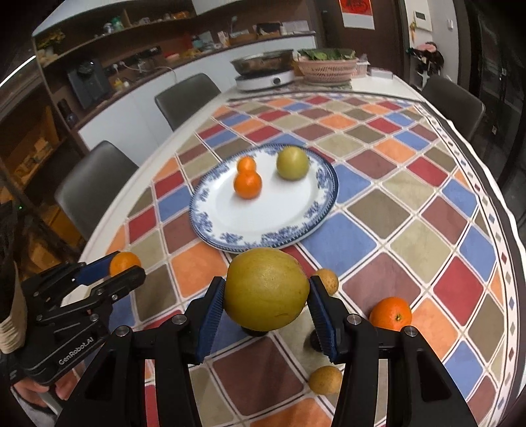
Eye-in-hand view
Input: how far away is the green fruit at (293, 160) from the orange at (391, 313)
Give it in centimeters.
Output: 22.2 centimeters
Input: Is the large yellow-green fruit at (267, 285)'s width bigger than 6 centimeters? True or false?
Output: False
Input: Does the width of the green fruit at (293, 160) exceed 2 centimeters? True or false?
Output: True
